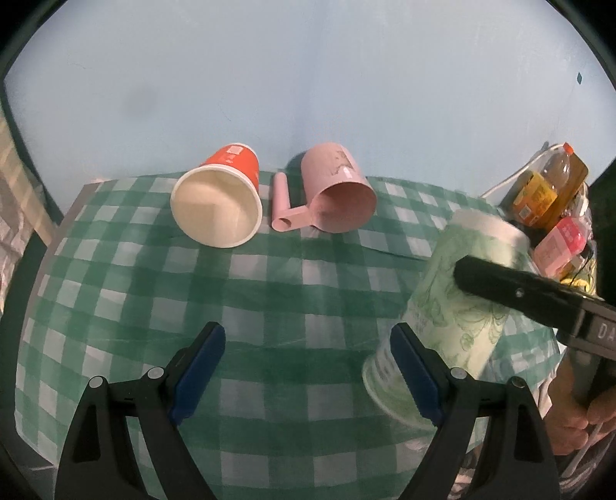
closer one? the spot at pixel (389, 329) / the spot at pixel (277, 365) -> the spot at pixel (277, 365)
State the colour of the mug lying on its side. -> Pink
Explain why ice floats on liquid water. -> Ice floats because it is less dense than liquid water.
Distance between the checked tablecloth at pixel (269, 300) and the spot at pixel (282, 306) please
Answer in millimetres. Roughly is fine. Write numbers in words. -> twelve millimetres
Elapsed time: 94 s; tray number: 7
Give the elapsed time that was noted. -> 94 s
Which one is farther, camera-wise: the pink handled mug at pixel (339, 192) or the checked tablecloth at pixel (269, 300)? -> the pink handled mug
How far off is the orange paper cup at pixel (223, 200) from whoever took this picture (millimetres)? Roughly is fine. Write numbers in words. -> two hundred thirty-two millimetres
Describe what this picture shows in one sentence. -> Black gripper fingers reach over a table with a green and white checked cloth, where a paper cup and a pink mug lie on their sides near a tilted pale green cylindrical container.
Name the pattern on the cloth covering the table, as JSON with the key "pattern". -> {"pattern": "checked"}
